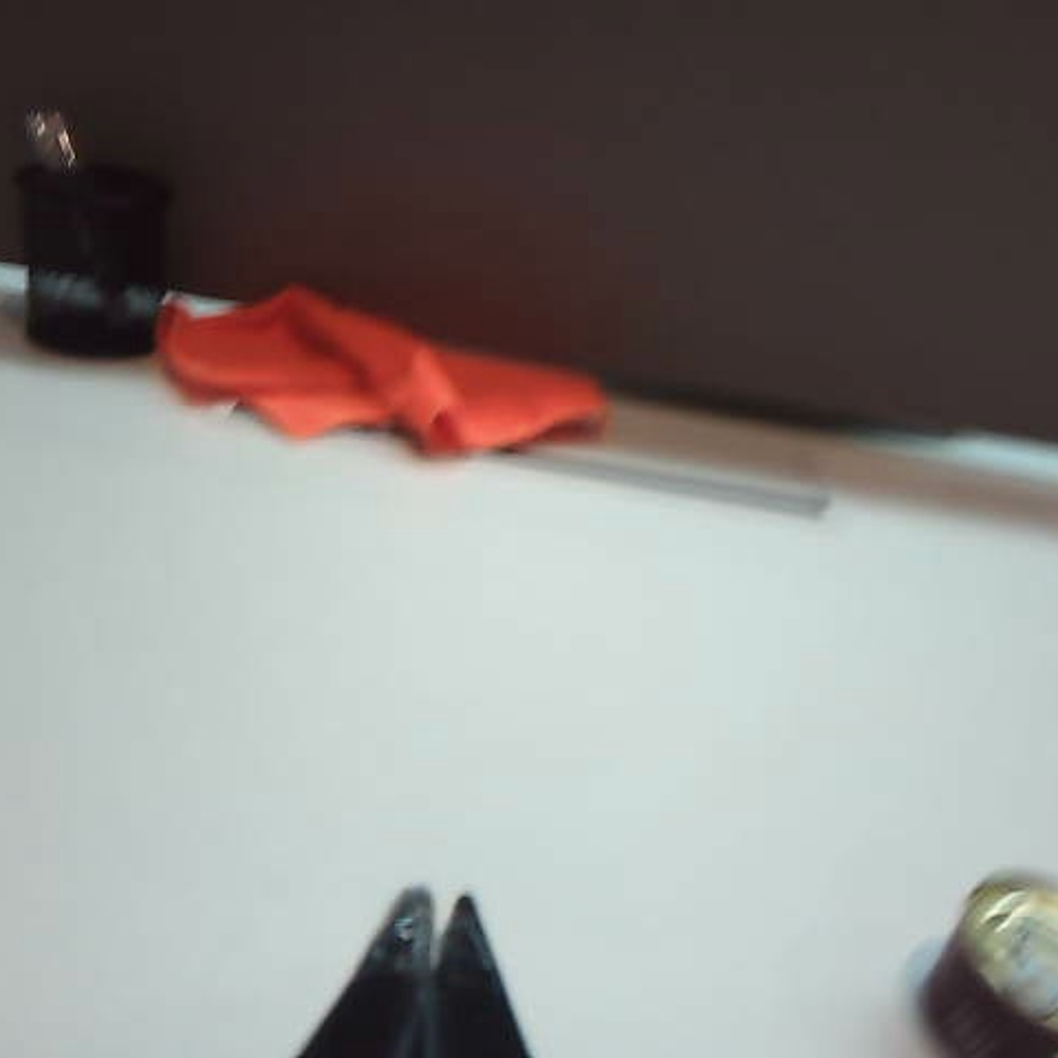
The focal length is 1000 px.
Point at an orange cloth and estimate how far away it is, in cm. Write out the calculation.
Pixel: (314, 364)
Endpoints: (159, 317), (537, 436)
Size in the image = √((537 - 159)² + (436 - 317)²) = 396 px
True size ≈ 25.5 cm
Depth = focal length × true size / size in the image = 1000 × 25.5 / 396 = 64.4 cm
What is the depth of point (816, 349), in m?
0.699
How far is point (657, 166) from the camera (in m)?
0.632
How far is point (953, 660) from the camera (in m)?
0.493
